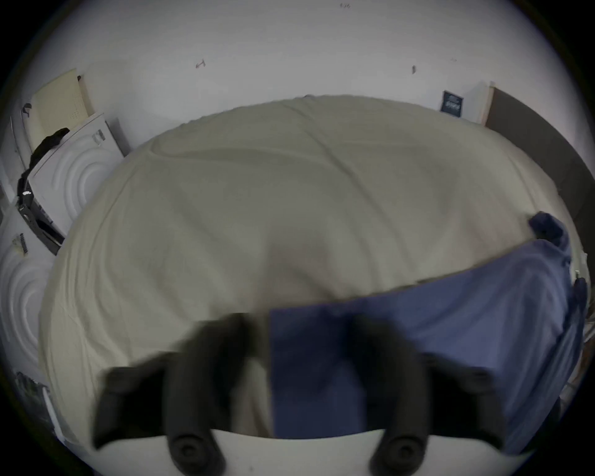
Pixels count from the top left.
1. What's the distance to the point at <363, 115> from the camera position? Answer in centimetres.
Somewhere near 32.2 cm.
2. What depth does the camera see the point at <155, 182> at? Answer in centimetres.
Looks like 22.2 cm.
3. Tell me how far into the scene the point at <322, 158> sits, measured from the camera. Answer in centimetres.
Looks like 19.2 cm.
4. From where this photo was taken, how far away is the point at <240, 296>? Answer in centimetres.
10.7 cm, roughly.
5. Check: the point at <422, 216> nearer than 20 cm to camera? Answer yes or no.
Yes.
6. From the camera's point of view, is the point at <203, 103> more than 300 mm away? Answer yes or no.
Yes.
